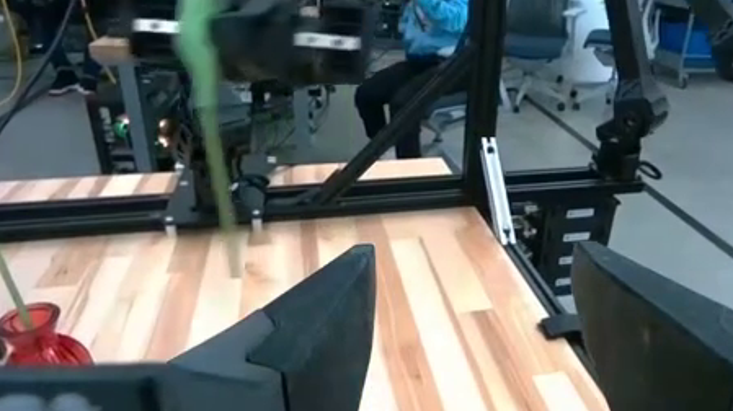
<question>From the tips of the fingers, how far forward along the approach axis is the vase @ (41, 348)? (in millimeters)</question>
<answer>212 mm</answer>
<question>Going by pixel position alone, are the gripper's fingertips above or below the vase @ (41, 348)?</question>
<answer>Above</answer>
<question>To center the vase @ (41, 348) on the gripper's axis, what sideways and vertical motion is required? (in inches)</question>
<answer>Left by 11.4 in / down by 7.5 in</answer>
